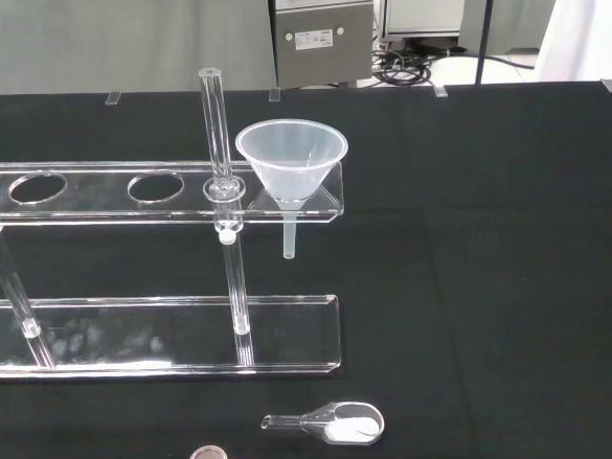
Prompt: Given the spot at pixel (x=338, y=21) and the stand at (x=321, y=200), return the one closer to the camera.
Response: The stand at (x=321, y=200).

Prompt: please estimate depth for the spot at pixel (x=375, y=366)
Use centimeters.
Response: 61.4 centimeters.

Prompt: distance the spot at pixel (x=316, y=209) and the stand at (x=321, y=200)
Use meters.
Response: 0.012 meters.

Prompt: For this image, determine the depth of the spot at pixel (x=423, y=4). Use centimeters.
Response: 203.8 centimeters.

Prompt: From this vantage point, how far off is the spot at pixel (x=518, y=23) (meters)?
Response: 1.988 meters.

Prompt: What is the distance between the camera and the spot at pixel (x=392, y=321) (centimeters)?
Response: 65.9 centimeters.

